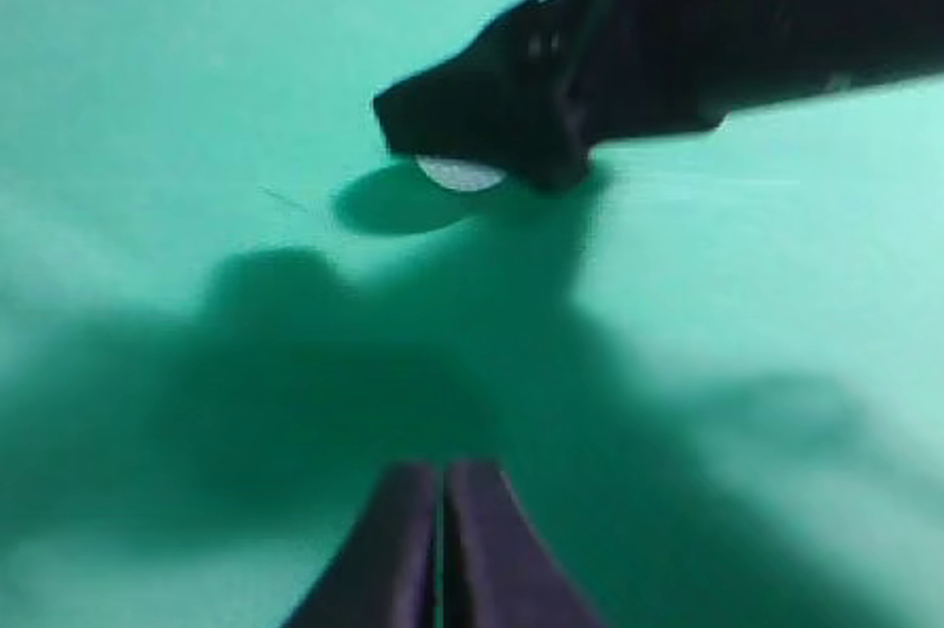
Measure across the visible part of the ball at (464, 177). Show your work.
Physical size ≈ 2.7 cm
Endpoints: (421, 169), (498, 184)
Size in the image = sqrt((498 - 421)^2 + (184 - 169)^2) = 78 px
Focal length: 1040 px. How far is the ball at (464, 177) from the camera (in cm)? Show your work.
Depth = focal length * physical size / size in the image = 1040 * 2.7 / 78 = 36.0 cm
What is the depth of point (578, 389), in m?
0.31
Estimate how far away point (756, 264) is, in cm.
34.3
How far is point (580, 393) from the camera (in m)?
0.31
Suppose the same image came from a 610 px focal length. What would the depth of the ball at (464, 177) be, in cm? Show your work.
Depth = focal length * physical size / size in the image = 610 * 2.7 / 78 = 21.1 cm
